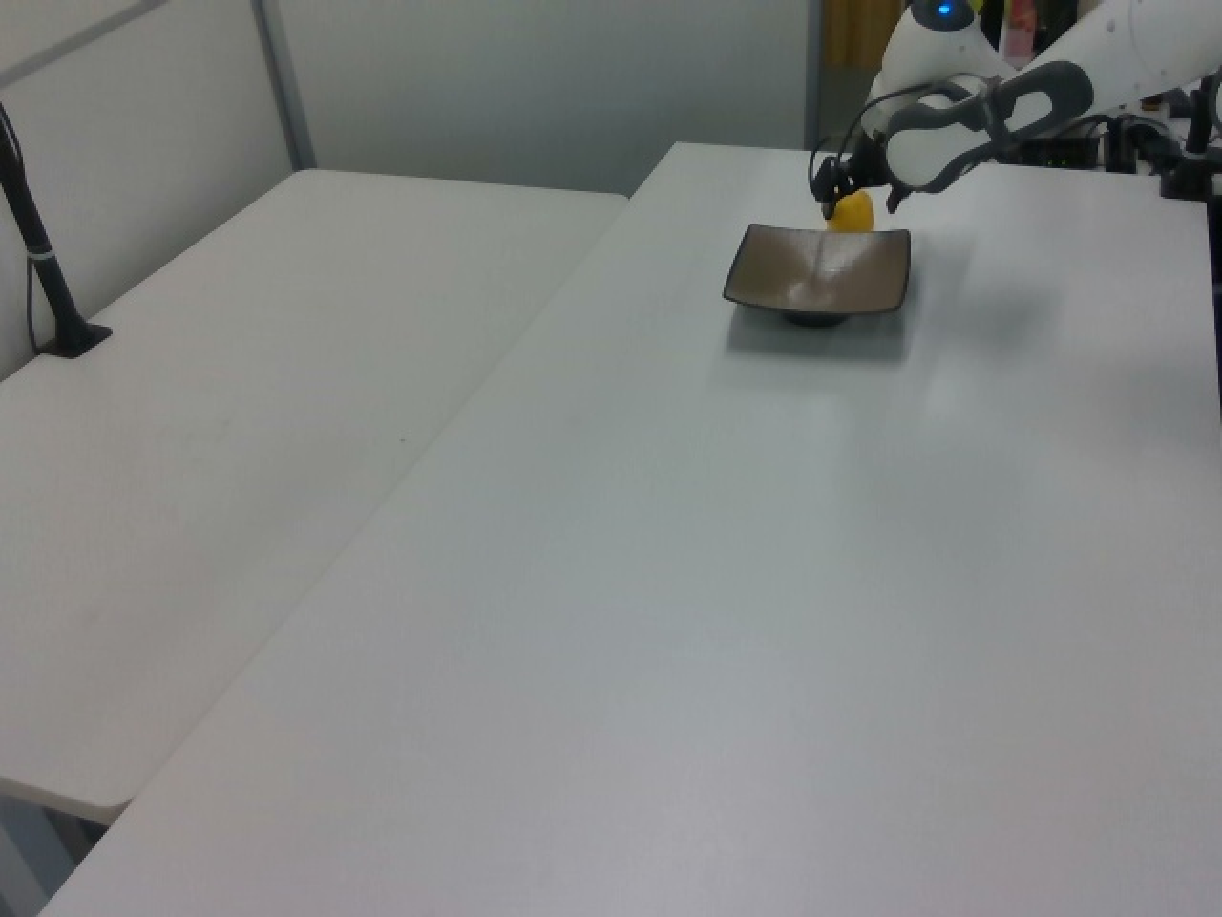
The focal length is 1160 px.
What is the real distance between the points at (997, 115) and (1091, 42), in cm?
11.0
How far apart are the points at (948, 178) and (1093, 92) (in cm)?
18.8
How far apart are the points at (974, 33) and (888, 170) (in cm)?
22.0
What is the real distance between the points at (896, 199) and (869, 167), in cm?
11.9
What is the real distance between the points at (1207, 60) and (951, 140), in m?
0.260
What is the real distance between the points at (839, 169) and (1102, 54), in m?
0.436
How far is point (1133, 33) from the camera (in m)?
1.071
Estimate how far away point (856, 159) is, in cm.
148.7
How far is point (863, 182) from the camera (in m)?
1.510
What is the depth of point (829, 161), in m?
1.501
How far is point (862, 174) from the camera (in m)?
1.508
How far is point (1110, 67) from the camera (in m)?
1.100
